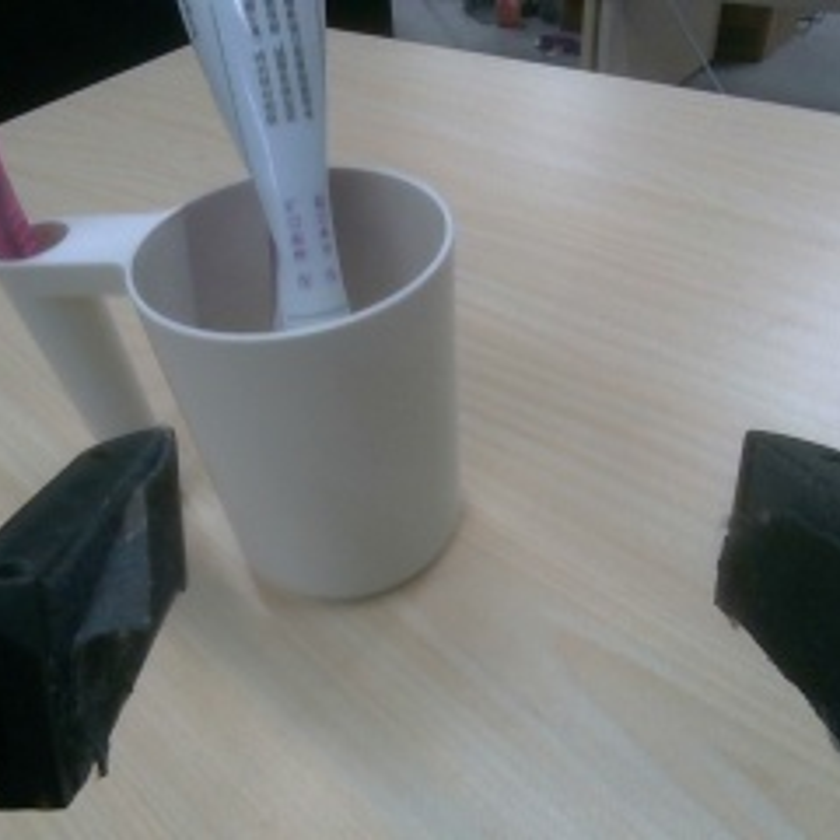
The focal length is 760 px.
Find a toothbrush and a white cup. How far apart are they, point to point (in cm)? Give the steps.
Toothbrush: pixel (257, 36), depth ≈ 16.2 cm
White cup: pixel (316, 404), depth ≈ 16.2 cm
Offset in the image plane ≈ 8.0 cm
Depth offset = 16.2 − 16.2 = 0.0 cm
Distance = √(offset in the image plane² + depth offset²) = √(8.0² + 0.0²) = 8.0 cm
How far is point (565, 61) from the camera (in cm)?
206.7
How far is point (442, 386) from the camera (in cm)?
18.4
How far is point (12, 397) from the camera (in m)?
0.30
